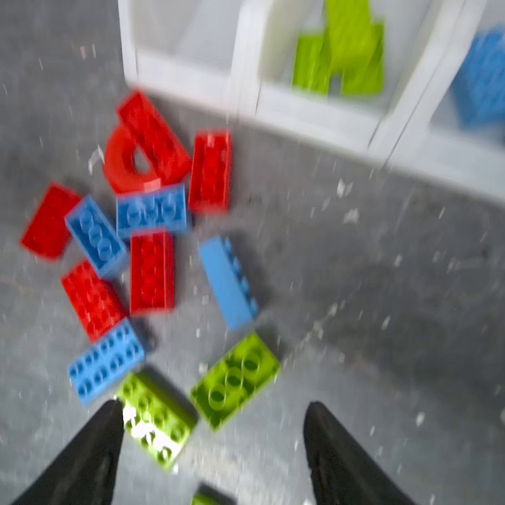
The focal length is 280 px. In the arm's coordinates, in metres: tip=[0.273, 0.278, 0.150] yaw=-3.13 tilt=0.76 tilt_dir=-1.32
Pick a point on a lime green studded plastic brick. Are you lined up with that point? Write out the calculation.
Lime green studded plastic brick: at (245, 370)
Where the gripper would land if lowered straight down: (246, 371)
Gap right in the picture ≈ -0.001 m
Gap up in the picture ≈ 0.001 m
Picture right, in the arm's axes = (cos(yaw), sin(yaw)) = (cos(-3.13), sin(-3.13)) = (-1.000, -0.012)
Picture up, in the arm's axes = (-sin(yaw), cos(yaw)) = (0.012, -1.000)
Move = gap right · picture right + gap up · picture up = -0.001 · (-1.000, -0.012) + 0.001 · (0.012, -1.000) = (0.001, -0.001) m
New position = tip + move = (0.273, 0.278) + (0.001, -0.001) = (0.274, 0.277) m
Distance to move = √(0.001² + (-0.001)²) = 0.001 m
Lined up (within 0.02 m)? 0.001 < 0.02, so yes
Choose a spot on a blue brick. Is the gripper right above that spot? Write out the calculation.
Blue brick: at (220, 261)
Where the gripper would land if lowered straight down: (246, 371)
Gap right in the picture ≈ -0.017 m
Gap up in the picture ≈ 0.074 m
Picture right, in the arm's axes = (cos(yaw), sin(yaw)) = (cos(-3.13), sin(-3.13)) = (-1.000, -0.012)
Picture up, in the arm's axes = (-sin(yaw), cos(yaw)) = (0.012, -1.000)
Move = gap right · picture right + gap up · picture up = -0.017 · (-1.000, -0.012) + 0.074 · (0.012, -1.000) = (0.018, -0.074) m
New position = tip + move = (0.273, 0.278) + (0.018, -0.074) = (0.291, 0.204) m
Distance to move = √(0.018² + (-0.074)²) = 0.076 m
Lined up (within 0.02 m)? 0.076 ≥ 0.02, so no
